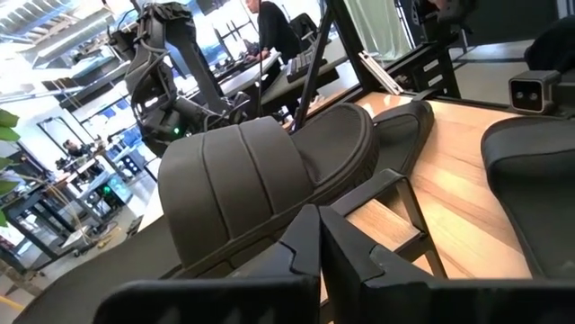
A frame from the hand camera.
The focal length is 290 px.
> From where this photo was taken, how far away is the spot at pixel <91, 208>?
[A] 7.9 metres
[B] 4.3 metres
B
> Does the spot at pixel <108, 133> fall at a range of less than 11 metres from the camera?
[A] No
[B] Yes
B
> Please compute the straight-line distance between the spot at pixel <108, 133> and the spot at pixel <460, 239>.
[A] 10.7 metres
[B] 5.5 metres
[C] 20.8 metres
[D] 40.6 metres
B
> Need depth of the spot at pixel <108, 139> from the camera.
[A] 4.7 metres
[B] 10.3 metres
A
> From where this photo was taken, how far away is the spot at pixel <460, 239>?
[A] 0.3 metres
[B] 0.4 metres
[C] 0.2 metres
A
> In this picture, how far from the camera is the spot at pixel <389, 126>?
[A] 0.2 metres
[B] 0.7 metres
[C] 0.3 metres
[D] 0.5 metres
D
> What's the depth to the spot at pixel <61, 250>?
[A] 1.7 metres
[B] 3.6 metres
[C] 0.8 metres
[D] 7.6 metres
B
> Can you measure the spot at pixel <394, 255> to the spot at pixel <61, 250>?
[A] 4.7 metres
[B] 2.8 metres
A
